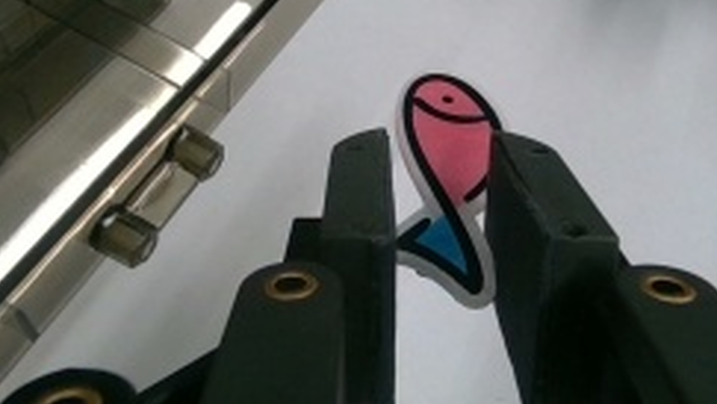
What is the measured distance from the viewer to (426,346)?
0.22m

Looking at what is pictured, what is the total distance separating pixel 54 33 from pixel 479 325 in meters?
0.18

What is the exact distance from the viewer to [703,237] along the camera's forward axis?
26.5cm

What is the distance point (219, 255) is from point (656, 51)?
0.24m

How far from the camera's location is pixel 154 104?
253 mm

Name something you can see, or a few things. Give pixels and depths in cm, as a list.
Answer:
- smoked drawer box [36,42]: 21.4 cm
- pink fish tag [447,178]: 9.2 cm

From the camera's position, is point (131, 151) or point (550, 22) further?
point (550, 22)

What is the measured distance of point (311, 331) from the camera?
0.06m

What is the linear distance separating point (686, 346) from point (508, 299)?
2.7cm

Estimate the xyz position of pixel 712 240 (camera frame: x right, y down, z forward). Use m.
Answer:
(0.148, 0.016, 0.264)

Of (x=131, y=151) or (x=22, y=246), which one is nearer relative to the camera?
(x=131, y=151)

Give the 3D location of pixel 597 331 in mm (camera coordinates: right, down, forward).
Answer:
(28, 15, 75)

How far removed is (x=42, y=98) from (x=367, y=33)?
0.455ft

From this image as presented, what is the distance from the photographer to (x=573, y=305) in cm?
7.5

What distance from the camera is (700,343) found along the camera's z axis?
0.06m

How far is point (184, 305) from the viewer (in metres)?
0.21

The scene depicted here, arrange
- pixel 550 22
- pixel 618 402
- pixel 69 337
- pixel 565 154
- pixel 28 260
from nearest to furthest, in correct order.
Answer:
pixel 618 402 → pixel 28 260 → pixel 69 337 → pixel 565 154 → pixel 550 22

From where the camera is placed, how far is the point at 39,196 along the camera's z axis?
0.23 meters
